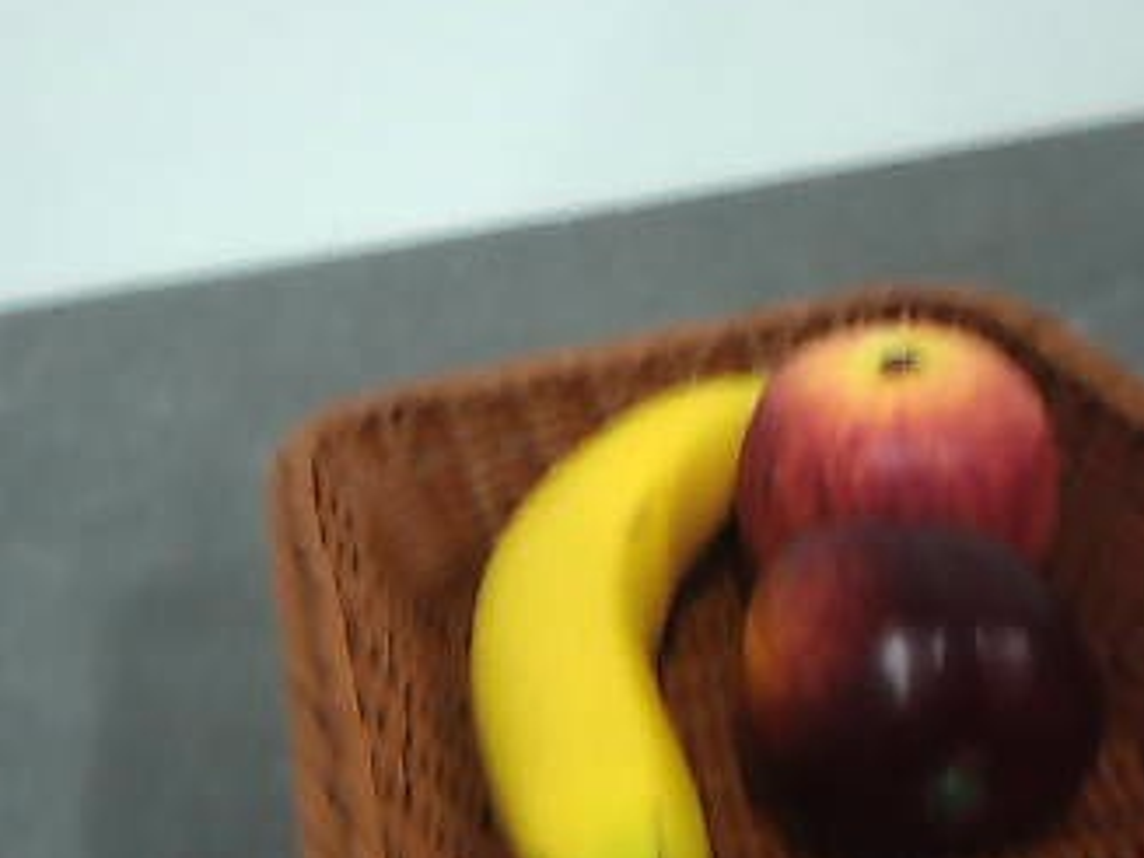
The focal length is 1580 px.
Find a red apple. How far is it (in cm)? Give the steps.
Location: (897, 418)
Opposite edges: (746, 442), (1050, 438)
Size in the image = √((1050 − 746)² + (442 − 438)²) = 304 px
Actual size ≈ 6.3 cm
Distance from the camera = focal length × actual size ÷ size in the image = 1580 × 6.3 ÷ 304 = 32.7 cm
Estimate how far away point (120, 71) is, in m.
0.67
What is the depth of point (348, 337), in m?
0.62
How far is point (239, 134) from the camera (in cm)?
68.2
